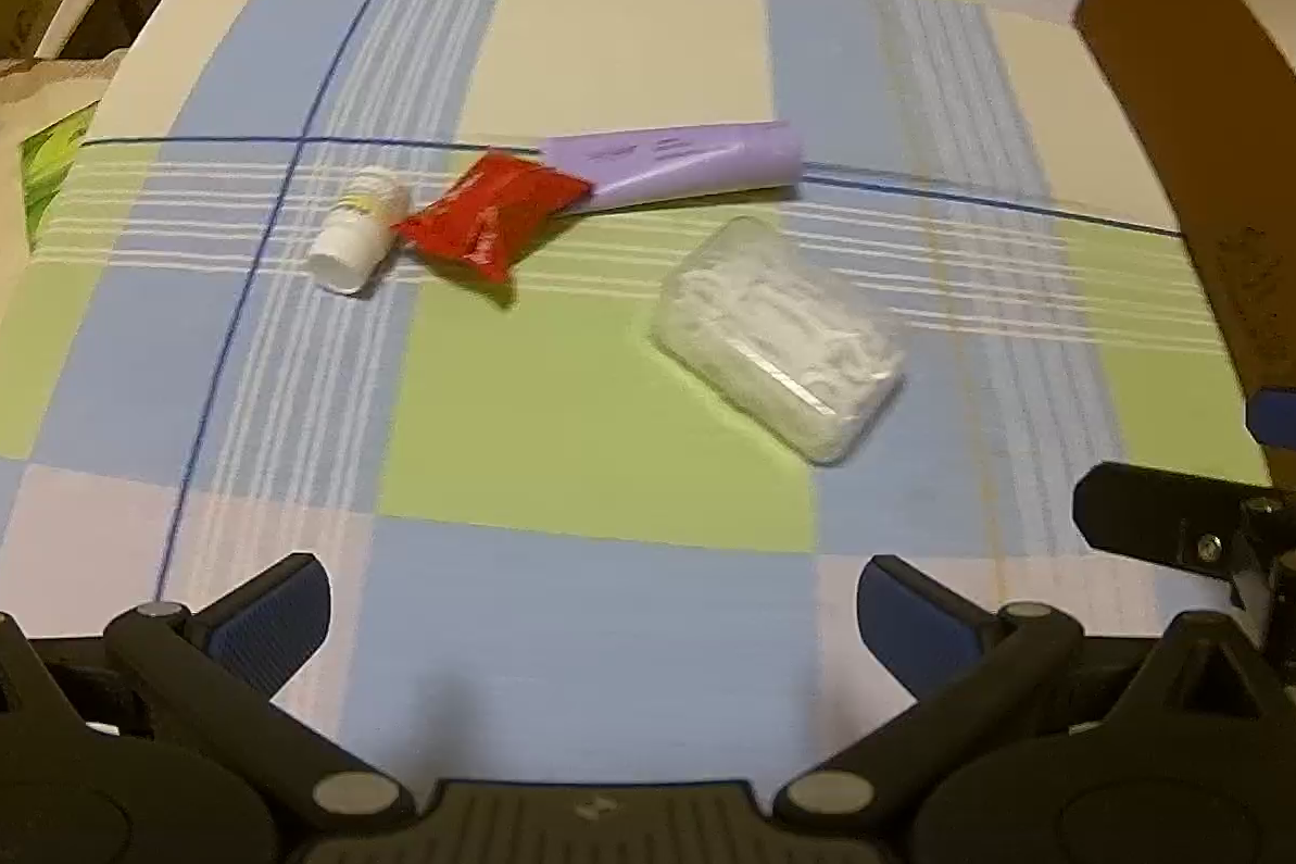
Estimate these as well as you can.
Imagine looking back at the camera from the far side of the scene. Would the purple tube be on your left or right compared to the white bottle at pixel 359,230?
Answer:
left
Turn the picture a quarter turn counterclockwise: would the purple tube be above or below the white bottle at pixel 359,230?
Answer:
above
